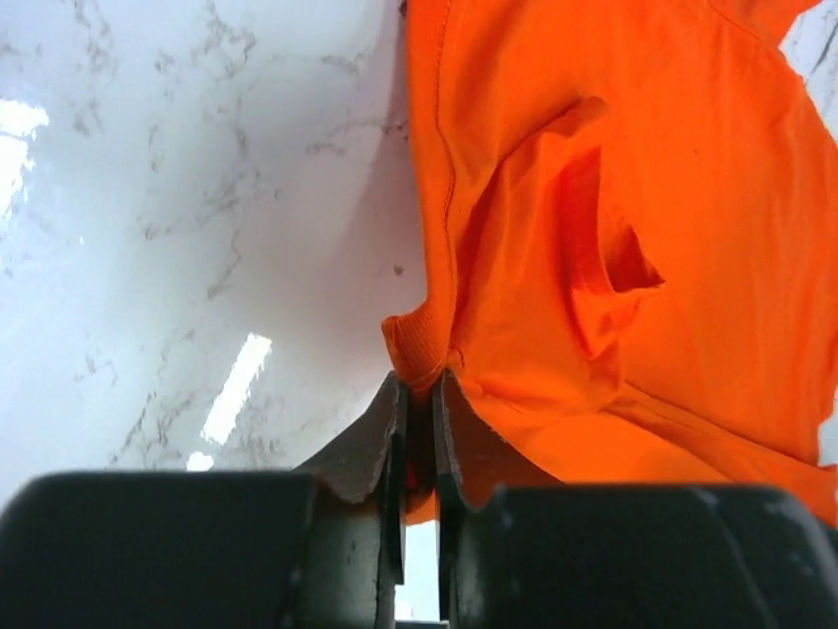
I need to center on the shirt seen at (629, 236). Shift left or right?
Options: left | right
right
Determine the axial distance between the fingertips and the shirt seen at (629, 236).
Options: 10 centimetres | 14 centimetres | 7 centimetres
14 centimetres
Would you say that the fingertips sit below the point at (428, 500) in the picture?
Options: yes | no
no
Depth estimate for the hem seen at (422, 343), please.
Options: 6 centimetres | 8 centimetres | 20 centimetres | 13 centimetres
13 centimetres
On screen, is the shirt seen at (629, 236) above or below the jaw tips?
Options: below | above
above
